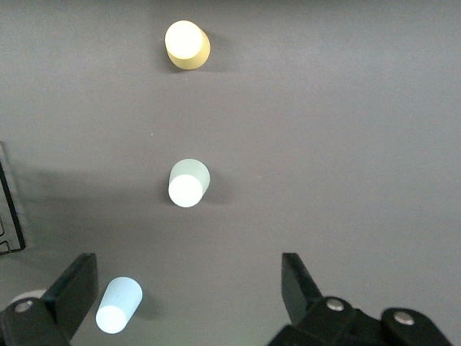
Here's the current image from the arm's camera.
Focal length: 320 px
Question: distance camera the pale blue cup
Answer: Roughly 571 millimeters.

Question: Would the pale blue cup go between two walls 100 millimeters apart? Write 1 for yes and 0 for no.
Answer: 1

